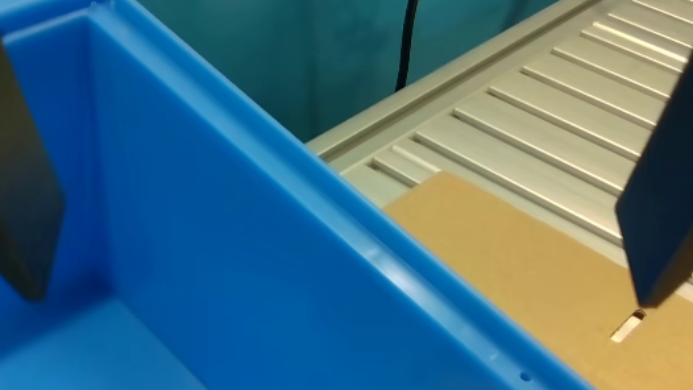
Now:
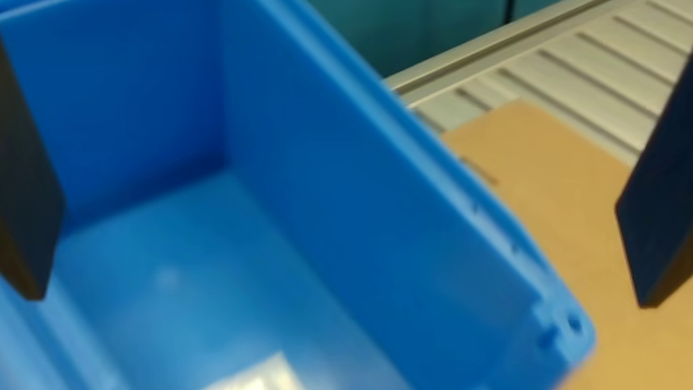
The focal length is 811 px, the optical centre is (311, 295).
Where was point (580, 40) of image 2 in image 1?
[491, 98]
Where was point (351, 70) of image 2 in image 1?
[304, 178]
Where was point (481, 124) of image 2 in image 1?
[408, 205]
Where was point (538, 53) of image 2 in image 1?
[450, 115]
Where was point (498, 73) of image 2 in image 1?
[412, 141]
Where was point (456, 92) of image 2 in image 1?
[370, 166]
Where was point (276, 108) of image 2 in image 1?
[183, 227]
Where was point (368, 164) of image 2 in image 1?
[339, 308]
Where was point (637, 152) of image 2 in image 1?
[586, 225]
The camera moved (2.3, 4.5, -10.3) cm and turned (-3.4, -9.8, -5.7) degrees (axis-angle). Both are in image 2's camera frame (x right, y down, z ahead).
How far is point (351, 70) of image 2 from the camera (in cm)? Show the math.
In image 1: (304, 178)
Lens distortion: small
With the camera's turn undone = (304, 178) rotated by (3.4, 9.8, 5.7) degrees = (459, 133)
Parallax in x = 459 − 351 = 108 px
Pixels from centre = 459 − 311 = 148 px
Depth = (focal length × move right − pixels from centre × move ahead) / parallax = (811 × 2.3 − 148 × (-10.3)) / 108 = (1865.3 − (-1524.4)) / 108 = 3389.7 / 108 = 31.4 cm
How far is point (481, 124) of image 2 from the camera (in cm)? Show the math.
In image 1: (408, 205)
Lens distortion: small
With the camera's turn undone = (408, 205) rotated by (3.4, 9.8, 5.7) degrees = (566, 169)
Parallax in x = 566 − 481 = 85 px
Pixels from centre = 566 − 311 = 255 px
Depth = (focal length × move right − pixels from centre × move ahead) / parallax = (811 × 2.3 − 255 × (-10.3)) / 85 = (1865.3 − (-2626.5)) / 85 = 4491.8 / 85 = 52.8 cm
